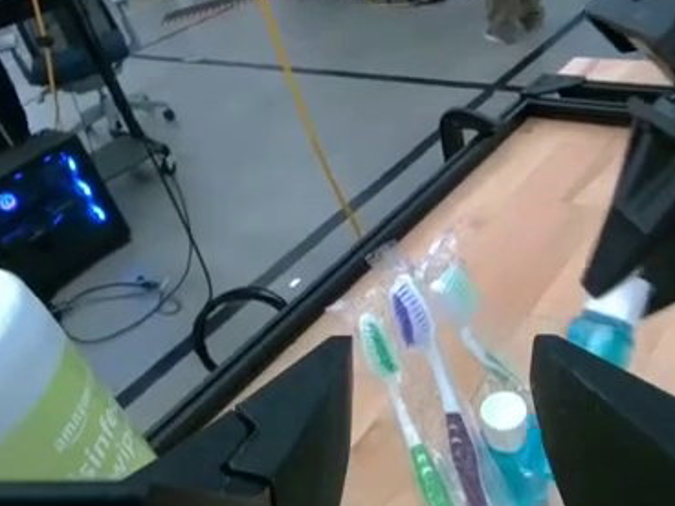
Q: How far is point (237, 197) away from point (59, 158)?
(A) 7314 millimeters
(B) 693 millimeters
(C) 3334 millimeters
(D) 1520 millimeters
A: B
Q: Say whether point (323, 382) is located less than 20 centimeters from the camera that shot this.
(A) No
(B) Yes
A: B
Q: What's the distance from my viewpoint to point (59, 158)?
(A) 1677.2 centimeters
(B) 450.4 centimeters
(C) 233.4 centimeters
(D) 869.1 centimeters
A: C
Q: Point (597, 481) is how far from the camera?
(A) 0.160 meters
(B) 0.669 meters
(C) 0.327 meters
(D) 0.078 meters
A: D
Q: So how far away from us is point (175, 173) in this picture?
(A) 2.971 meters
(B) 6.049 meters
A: A
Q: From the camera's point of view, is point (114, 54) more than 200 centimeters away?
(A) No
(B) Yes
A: B
